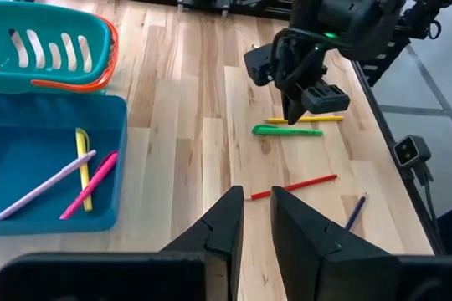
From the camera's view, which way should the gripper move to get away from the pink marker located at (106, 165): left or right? right
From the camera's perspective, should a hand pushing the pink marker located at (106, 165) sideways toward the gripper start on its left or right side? left
